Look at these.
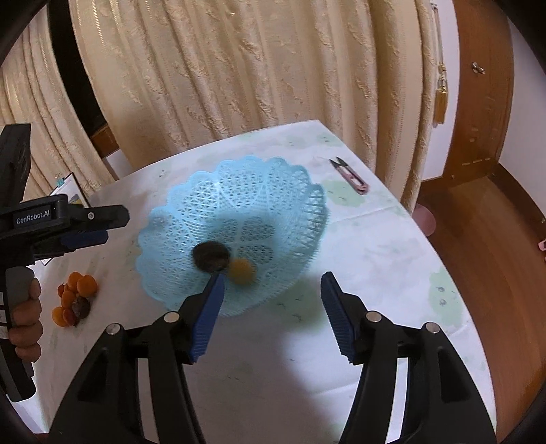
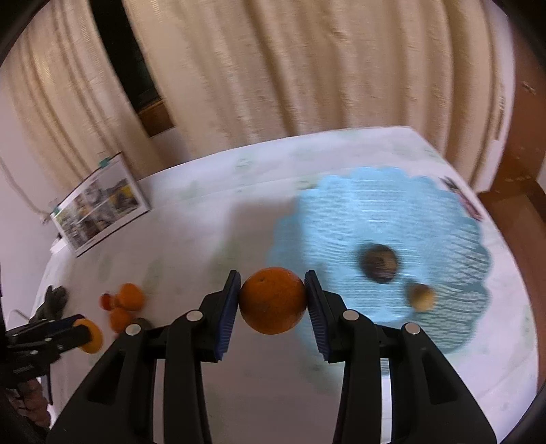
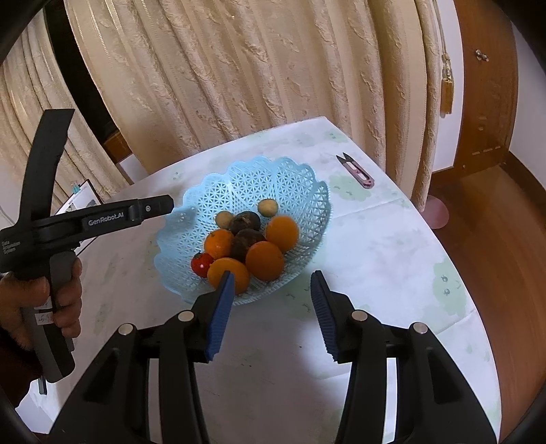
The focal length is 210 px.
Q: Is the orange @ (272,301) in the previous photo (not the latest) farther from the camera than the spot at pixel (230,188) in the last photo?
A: no
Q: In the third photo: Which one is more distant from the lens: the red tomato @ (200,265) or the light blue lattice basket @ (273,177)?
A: the light blue lattice basket
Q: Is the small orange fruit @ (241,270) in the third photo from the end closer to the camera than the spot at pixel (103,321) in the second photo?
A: yes
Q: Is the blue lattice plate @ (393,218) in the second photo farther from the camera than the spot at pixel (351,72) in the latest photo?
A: no
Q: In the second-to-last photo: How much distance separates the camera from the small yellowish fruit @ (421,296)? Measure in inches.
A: 5.7 in
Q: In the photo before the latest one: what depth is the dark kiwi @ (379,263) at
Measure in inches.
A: 6.9 in
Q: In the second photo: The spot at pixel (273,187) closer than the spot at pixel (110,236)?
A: yes
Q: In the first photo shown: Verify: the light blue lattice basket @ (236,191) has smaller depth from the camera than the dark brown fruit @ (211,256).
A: no
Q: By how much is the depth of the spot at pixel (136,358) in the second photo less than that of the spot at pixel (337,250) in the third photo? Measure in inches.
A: 6.8 in
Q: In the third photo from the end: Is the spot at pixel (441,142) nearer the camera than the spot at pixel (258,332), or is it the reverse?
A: the spot at pixel (258,332)
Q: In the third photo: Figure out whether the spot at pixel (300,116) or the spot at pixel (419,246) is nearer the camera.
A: the spot at pixel (419,246)
